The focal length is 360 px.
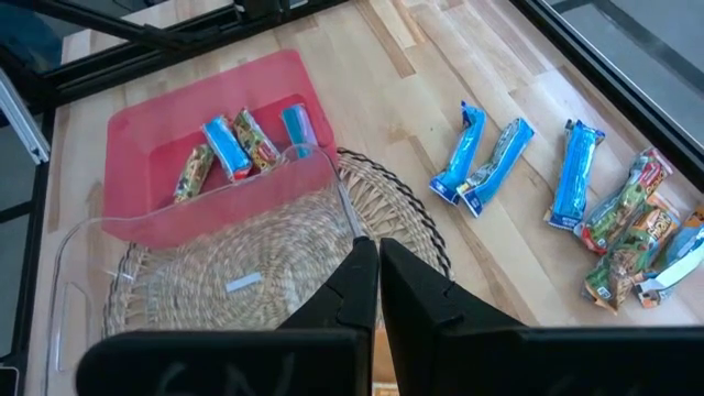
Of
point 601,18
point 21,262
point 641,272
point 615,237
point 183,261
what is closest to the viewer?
point 641,272

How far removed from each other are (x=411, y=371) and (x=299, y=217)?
0.342 meters

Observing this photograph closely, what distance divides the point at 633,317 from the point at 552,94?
0.876 feet

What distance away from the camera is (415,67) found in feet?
1.638

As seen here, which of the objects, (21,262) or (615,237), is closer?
(615,237)

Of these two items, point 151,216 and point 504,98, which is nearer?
point 151,216

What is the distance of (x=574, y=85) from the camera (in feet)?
1.457

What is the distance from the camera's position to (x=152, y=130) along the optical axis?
0.480m

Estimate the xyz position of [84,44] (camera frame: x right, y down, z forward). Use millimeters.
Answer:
(-477, -271, 638)

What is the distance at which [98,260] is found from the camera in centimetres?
42.4

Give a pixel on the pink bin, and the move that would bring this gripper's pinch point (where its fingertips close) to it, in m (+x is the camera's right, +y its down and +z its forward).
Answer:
(166, 128), offset (-0.261, -0.110, 0.378)

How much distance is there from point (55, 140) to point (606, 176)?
0.741 m

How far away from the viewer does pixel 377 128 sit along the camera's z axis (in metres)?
0.458

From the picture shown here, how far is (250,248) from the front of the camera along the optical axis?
15.72 inches

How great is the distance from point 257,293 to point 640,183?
0.397m

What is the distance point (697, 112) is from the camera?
1.325 metres

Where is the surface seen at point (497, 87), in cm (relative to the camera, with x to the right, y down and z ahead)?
(19.1, -13.9, 46.1)

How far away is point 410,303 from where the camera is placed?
7.3 cm
